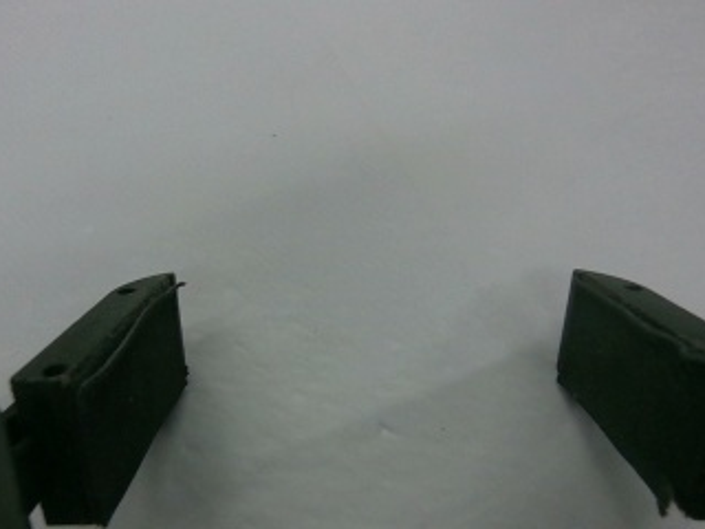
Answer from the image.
Find the distance between the spot at (534, 393) and the camera. I need it in centimeters.

10.1 cm

The spot at (351, 314) nearer to the lens than the spot at (602, 338)?

No

Can you tell how far the spot at (516, 208) is from the camera? I need it in centimeters.

12.4 cm

Distance of the spot at (14, 287) from camera < 7 cm?

No

Work out how far the spot at (670, 42) is from the camera's viewpoint. I need it in centimeters.

16.1 cm

Let me know the depth of the spot at (232, 351). I need it in centimeters.

10.2 cm

